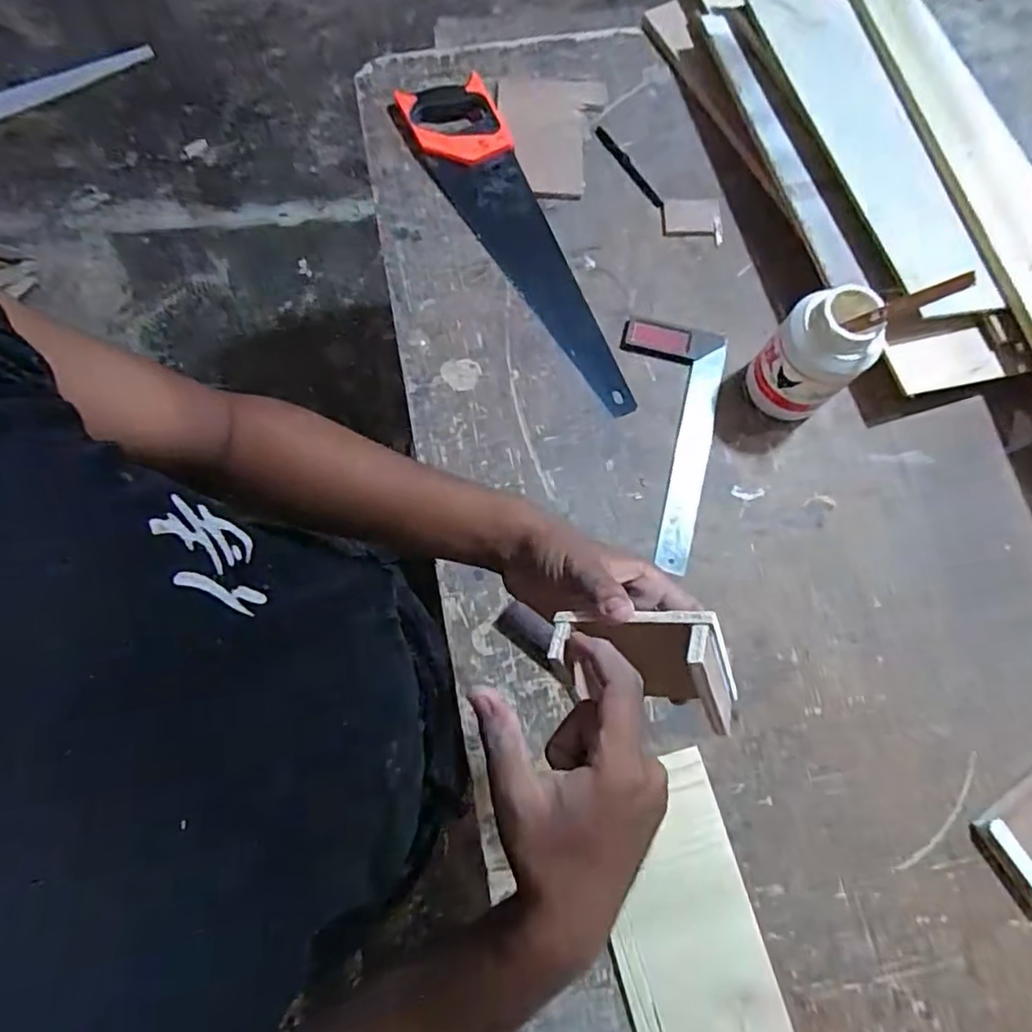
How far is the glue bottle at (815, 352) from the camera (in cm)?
68.5
